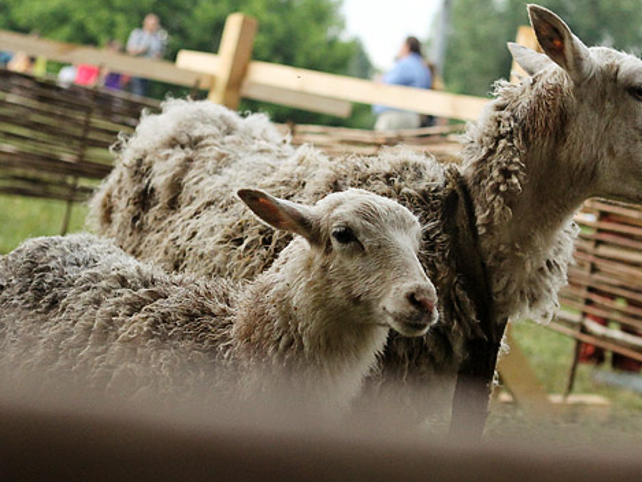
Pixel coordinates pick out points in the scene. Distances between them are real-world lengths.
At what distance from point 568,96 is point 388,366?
1175 mm

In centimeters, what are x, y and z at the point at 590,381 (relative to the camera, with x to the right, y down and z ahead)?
(257, 133, 810)

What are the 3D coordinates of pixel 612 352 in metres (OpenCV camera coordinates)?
(2.89, 1.11, 8.43)

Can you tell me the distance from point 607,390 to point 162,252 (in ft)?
17.2

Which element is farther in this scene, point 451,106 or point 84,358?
point 451,106

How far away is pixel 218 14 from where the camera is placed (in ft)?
157

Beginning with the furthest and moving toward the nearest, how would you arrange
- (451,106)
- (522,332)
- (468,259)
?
(522,332) > (451,106) > (468,259)

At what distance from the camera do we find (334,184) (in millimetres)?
3335

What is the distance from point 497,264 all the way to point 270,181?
102 cm

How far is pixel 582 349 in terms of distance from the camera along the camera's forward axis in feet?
28.7

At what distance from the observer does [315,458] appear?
0.50m

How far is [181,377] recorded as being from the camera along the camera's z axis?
2.76 meters

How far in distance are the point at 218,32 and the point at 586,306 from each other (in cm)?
4294

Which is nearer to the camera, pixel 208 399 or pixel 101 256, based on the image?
pixel 208 399

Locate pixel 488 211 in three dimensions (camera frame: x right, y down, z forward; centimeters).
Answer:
(62, -11, 319)

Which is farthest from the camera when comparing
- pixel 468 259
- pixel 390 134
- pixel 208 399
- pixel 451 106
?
pixel 390 134

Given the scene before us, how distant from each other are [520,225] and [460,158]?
0.42 m

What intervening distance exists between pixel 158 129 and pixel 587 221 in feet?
15.0

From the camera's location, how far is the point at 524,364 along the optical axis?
6.00 m

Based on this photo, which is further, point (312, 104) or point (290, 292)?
point (312, 104)

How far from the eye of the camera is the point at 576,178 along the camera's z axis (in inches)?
123

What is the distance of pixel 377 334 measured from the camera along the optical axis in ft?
9.24

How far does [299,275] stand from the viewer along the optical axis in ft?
9.30
